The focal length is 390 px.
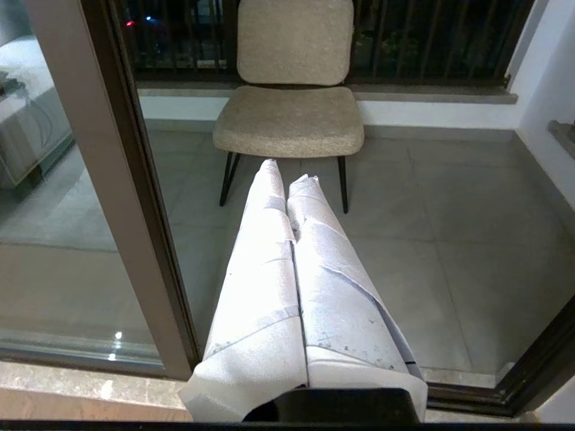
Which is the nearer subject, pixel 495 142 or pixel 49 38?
pixel 49 38

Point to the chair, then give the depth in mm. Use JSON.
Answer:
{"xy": [290, 90], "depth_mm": 1856}

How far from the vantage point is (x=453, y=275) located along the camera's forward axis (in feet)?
4.888

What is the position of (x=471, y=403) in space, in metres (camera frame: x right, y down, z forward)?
(0.517, 0.535, 1.134)

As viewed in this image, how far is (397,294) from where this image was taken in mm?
1427

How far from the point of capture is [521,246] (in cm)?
159.1

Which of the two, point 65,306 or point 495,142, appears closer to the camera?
point 65,306

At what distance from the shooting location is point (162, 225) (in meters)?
0.748

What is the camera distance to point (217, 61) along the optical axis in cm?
211.1

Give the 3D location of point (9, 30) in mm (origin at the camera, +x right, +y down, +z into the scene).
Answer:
(-362, -242, 470)

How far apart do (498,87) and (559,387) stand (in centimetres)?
158.4

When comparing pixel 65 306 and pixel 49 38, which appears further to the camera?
pixel 65 306

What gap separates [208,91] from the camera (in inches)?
81.99

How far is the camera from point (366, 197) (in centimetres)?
183.4

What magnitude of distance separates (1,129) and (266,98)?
1316mm

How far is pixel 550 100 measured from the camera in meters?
1.880

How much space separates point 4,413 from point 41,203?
733mm

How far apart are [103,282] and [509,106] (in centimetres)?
208.5
